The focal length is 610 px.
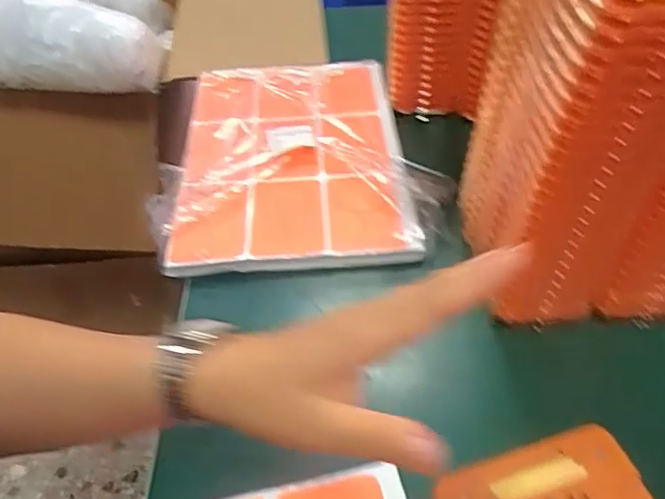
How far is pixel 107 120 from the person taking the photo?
2.499ft

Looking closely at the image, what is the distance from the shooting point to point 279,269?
1.825 ft

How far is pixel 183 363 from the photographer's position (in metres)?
0.311

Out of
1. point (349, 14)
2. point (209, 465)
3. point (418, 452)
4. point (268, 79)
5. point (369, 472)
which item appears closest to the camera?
point (418, 452)

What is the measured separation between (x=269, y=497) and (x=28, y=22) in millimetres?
607

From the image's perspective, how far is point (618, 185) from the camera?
14.96 inches

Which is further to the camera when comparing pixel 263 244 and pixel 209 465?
pixel 263 244

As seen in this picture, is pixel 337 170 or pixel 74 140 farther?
pixel 74 140

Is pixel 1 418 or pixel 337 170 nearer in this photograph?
pixel 1 418

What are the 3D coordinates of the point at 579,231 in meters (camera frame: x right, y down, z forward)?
(0.167, -0.012, 0.410)

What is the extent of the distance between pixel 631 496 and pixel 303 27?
36.12 inches

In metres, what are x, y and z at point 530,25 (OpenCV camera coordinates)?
(0.133, -0.150, 0.406)

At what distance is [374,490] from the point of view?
396 mm

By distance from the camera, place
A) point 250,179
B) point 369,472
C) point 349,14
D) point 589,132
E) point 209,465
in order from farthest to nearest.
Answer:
point 349,14
point 250,179
point 209,465
point 369,472
point 589,132

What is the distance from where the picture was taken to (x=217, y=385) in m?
0.297

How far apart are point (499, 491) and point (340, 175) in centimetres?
37.4

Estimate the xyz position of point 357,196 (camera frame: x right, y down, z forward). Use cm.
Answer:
(2.5, -5.3, 61.2)

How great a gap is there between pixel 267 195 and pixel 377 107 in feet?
0.669

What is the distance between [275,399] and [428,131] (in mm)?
505

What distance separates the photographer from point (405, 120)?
2.405 ft

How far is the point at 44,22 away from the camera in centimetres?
70.0

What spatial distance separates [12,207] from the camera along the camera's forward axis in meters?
0.817

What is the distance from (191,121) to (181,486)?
40.7 centimetres
